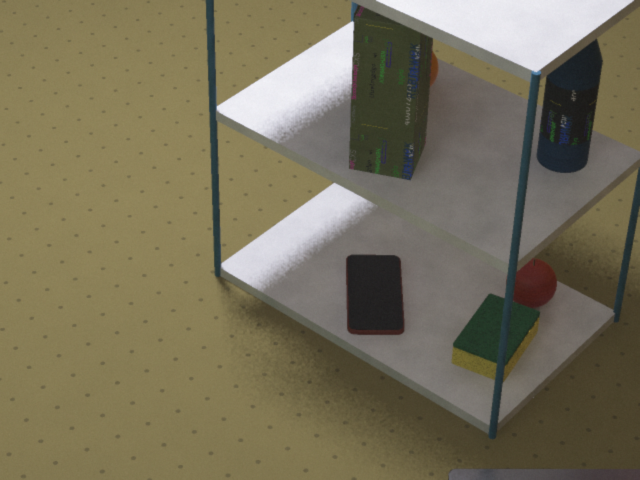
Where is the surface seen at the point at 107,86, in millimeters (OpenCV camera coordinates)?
(-322, -233, 2480)

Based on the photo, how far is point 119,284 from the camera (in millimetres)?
2131

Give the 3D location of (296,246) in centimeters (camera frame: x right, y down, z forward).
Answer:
(-3.1, 0.9, 217.4)

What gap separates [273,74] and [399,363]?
391 mm

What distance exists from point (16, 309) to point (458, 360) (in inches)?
22.35

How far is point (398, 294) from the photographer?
6.859 feet

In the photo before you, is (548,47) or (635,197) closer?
(548,47)

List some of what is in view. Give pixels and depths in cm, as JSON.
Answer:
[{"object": "sponge", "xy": [485, 337], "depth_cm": 199.2}]

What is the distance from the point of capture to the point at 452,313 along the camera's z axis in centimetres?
207.7

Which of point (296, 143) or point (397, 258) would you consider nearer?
point (296, 143)

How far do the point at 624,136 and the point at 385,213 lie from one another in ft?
1.36

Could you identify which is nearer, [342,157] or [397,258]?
[342,157]

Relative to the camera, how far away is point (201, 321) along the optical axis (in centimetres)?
207.9

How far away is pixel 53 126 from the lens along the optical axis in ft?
7.87

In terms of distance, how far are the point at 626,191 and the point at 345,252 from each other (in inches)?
16.85

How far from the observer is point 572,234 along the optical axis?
2.23 meters

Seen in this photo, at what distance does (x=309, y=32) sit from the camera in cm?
260.6

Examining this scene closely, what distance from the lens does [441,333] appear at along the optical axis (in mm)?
2048
